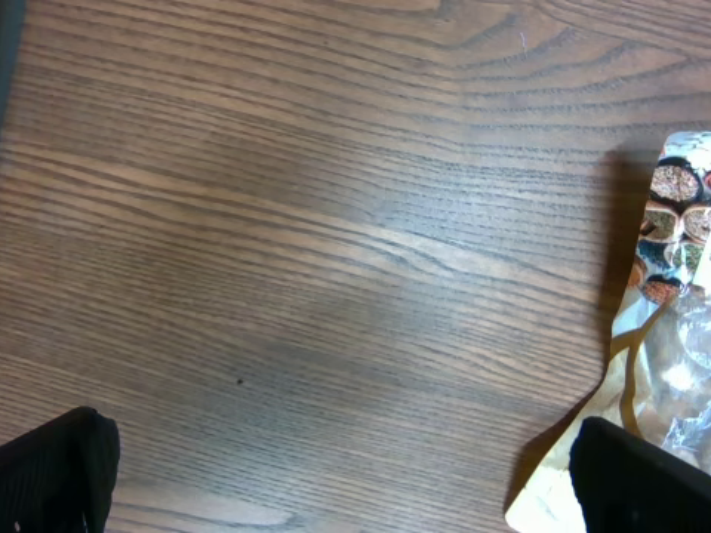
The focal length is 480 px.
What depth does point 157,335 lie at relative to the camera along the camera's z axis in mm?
254

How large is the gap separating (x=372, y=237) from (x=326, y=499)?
0.145m

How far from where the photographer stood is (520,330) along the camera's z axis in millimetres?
259

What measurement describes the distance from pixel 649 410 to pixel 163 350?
26.4cm

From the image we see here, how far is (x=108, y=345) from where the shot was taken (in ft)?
0.831

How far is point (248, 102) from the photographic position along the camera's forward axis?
9.72 inches

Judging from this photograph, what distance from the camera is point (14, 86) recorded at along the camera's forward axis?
0.243 m

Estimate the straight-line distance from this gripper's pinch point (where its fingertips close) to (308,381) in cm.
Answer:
16.6

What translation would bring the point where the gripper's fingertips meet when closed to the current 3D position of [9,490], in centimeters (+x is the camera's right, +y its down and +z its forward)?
(-4.6, -0.2, -2.8)

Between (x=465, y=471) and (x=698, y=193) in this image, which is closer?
(x=698, y=193)

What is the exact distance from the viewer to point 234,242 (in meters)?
0.251

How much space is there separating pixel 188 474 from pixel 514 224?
221mm

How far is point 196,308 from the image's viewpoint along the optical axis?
0.253 meters

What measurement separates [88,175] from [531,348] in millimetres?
252

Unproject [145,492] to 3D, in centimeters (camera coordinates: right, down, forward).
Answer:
(-11.5, 12.4, 25.9)

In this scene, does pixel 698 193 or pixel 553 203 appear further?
pixel 553 203

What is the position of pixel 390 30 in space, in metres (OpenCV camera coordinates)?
(0.018, -0.121, 0.246)

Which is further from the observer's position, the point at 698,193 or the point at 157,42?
the point at 157,42

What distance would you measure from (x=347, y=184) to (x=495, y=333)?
112mm

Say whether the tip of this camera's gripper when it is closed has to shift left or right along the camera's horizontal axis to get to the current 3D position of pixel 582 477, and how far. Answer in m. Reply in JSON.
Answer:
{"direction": "right", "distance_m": 0.048}

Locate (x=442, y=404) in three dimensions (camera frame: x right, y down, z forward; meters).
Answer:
(0.047, 0.075, 0.260)

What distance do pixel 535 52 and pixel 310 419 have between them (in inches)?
8.89

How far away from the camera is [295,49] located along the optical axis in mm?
246

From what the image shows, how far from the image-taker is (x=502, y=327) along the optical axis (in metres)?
0.258

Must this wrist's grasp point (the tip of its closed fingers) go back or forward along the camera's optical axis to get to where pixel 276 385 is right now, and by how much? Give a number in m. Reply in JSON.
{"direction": "forward", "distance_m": 0.162}
